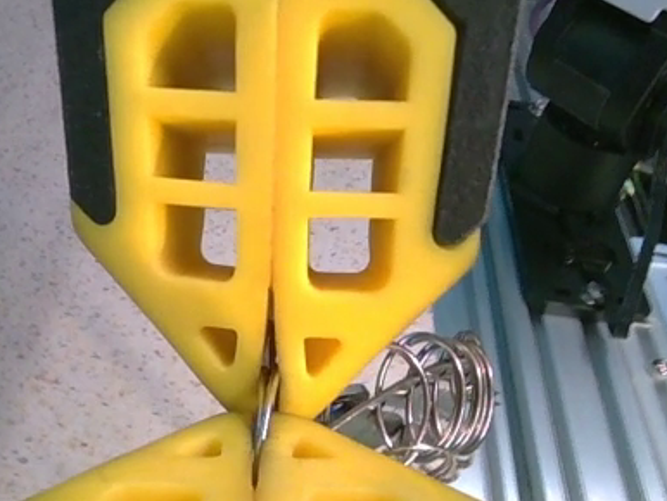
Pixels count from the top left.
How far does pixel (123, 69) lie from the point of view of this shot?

7.4 centimeters

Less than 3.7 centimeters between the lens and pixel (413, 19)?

No

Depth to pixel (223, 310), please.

8.5 centimeters

